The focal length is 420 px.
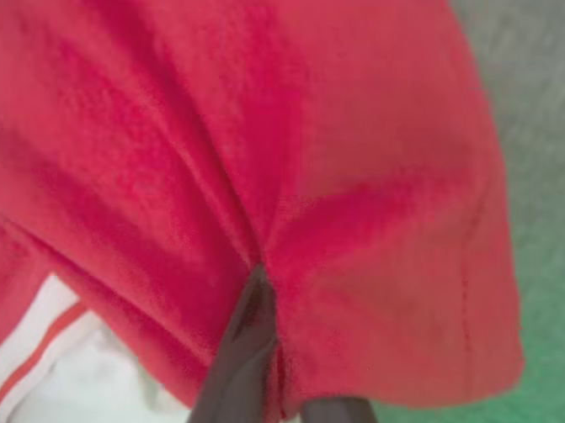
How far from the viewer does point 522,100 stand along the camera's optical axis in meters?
0.088

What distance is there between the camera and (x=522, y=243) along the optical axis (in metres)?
0.091

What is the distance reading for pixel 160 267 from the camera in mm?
95

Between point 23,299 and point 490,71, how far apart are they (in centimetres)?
13.6

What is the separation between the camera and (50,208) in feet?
0.323

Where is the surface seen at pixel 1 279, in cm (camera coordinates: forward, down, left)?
(12.0, 2.0, 8.3)

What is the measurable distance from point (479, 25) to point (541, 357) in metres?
0.074

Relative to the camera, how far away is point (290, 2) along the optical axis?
7.7 cm

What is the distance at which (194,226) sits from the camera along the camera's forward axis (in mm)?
94

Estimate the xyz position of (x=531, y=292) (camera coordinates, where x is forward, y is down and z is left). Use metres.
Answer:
(0.092, 0.018, -0.054)

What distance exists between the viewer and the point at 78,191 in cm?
9.8

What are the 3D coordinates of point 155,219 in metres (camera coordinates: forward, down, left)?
(0.095, 0.002, 0.029)

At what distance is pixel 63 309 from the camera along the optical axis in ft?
0.381

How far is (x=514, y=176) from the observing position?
0.295 feet

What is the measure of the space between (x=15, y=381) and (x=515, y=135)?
0.511ft
